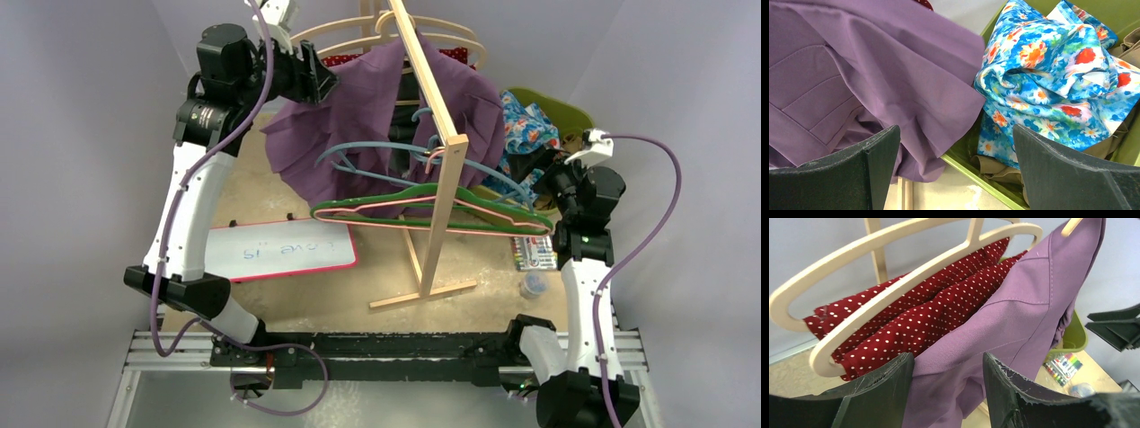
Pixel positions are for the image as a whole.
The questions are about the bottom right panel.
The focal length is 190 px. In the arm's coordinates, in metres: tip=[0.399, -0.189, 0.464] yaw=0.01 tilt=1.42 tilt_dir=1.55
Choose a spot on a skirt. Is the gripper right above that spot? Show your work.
Skirt: at (1014, 318)
Going straight down, the gripper lands at: (947, 356)
Gap right in the picture ≈ 0.051 m
Gap up in the picture ≈ 0.028 m
Picture right, in the arm's axes = (cos(yaw), sin(yaw)) = (cos(0.01), sin(0.01)) = (1.000, 0.010)
Picture up, in the arm's axes = (-sin(yaw), cos(yaw)) = (-0.010, 1.000)
Move = gap right × picture right + gap up × picture up = 0.051 × (1.000, 0.010) + 0.028 × (-0.010, 1.000) = (0.051, 0.029) m
Target = tip + move = (0.399, -0.189) + (0.051, 0.029) = (0.450, -0.160) m
Distance to move = √(0.051² + 0.029²) = 0.059 m
Lined up (within 0.02 m)? 0.059 ≥ 0.02, so no
